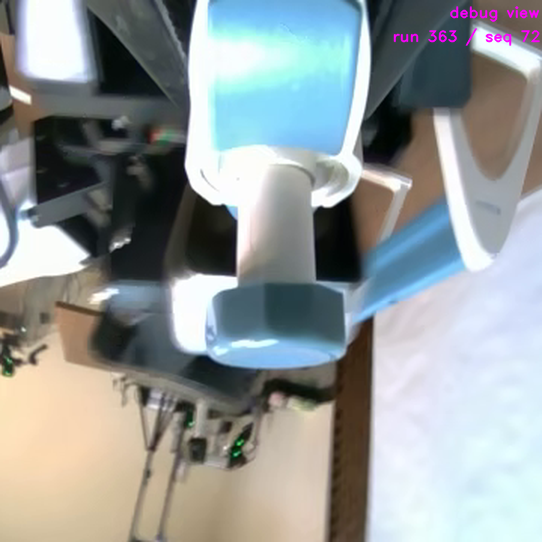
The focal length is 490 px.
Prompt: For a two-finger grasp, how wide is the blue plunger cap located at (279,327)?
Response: Around 2.0cm, I'd say.

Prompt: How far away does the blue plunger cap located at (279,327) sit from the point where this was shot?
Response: Roughly 6.6cm from the viewpoint.

